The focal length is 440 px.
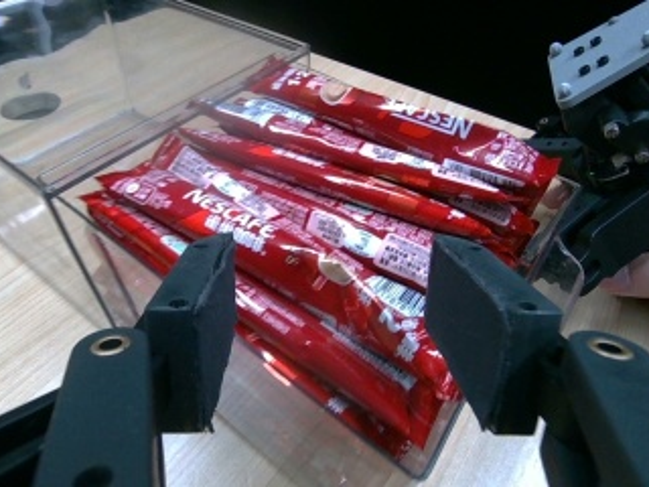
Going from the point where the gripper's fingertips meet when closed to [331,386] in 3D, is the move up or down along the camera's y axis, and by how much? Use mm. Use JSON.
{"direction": "down", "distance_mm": 36}

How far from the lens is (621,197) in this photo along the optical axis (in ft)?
0.703

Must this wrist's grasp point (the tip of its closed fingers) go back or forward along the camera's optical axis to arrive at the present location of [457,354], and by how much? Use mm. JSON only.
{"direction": "back", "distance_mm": 25}

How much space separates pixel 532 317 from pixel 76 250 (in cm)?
16.2

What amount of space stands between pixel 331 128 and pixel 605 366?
0.150 metres

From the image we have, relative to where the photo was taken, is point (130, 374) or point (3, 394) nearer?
point (130, 374)

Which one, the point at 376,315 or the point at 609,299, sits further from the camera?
the point at 609,299

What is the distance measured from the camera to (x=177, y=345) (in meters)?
0.070

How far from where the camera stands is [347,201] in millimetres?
174

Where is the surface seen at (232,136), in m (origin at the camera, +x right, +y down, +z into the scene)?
(-0.042, -0.048, 0.195)

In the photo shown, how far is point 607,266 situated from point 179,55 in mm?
279

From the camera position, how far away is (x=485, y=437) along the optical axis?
0.213m

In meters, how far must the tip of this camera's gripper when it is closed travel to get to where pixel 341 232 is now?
0.053

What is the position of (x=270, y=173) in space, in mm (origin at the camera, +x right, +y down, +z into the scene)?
(-23, -29, 185)

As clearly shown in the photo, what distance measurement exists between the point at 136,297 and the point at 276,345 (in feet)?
0.249

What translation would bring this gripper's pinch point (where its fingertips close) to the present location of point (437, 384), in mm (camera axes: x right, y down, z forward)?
(29, 30, 5)

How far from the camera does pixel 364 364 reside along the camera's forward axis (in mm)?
132

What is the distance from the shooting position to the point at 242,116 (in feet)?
0.633

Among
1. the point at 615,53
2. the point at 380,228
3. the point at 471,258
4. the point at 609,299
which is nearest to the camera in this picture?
the point at 471,258

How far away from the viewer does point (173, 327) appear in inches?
2.74

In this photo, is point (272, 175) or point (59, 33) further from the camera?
point (59, 33)

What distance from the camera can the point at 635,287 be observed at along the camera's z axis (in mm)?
228

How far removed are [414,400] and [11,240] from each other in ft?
0.799

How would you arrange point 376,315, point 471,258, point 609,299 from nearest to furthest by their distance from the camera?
point 471,258
point 376,315
point 609,299

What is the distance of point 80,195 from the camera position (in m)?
0.156

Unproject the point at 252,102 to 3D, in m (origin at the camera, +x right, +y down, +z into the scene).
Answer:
(-0.034, -0.066, 0.204)

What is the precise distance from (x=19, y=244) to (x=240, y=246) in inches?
6.52
